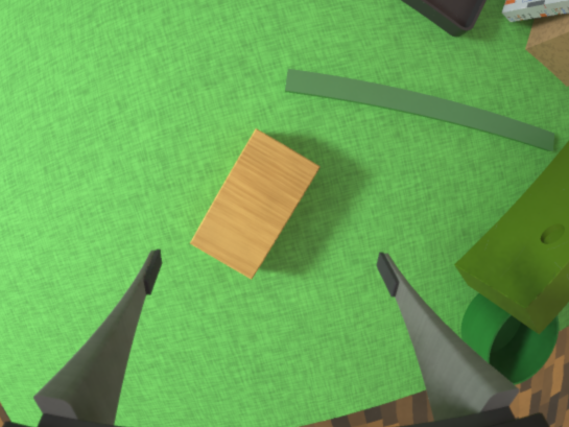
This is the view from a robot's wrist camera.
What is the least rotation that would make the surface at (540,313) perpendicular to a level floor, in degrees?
90 degrees
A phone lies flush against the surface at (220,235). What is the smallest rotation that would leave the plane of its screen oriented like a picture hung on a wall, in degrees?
90 degrees
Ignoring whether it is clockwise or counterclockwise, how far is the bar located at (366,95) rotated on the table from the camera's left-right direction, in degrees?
8 degrees
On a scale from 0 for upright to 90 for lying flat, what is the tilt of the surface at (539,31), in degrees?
0 degrees
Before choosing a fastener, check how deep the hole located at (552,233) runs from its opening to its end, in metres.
0.005 m
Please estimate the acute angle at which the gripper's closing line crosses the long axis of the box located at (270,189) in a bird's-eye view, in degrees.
61 degrees
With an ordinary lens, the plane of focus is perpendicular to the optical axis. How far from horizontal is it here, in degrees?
8 degrees
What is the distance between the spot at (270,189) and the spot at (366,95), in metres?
0.102 m
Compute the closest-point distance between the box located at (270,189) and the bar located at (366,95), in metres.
0.037 m
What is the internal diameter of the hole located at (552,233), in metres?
0.020 m
